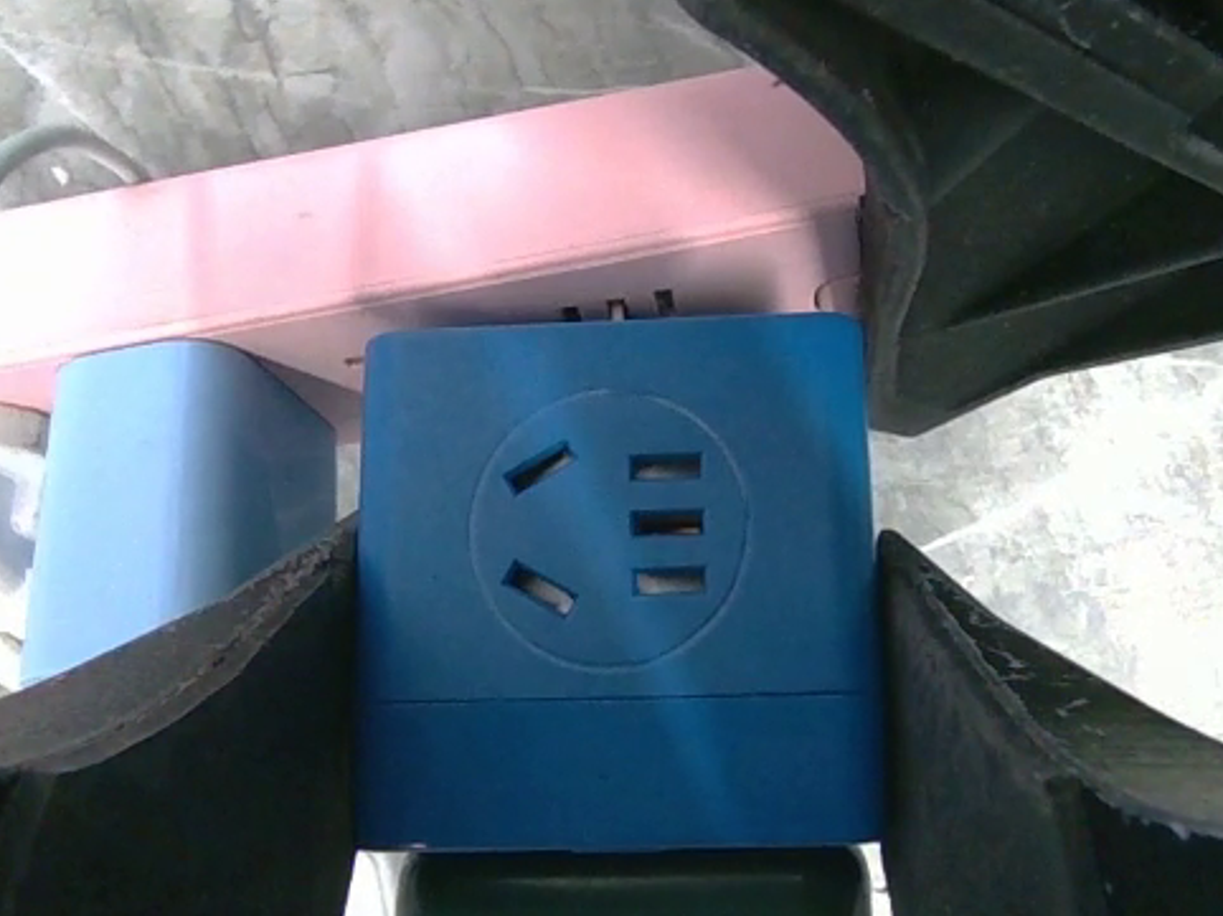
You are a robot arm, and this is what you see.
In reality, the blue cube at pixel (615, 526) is 2.2 in wide.
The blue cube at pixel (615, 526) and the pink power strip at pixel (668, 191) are 1.8 in apart.
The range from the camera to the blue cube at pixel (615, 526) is 4.7 in.
